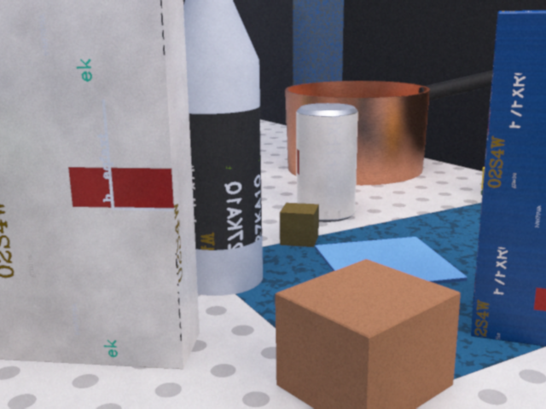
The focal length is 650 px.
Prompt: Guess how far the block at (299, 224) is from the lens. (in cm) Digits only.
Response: 63.1

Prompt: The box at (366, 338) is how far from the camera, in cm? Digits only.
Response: 33.3

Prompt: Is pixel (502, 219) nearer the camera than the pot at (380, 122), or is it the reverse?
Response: pixel (502, 219)

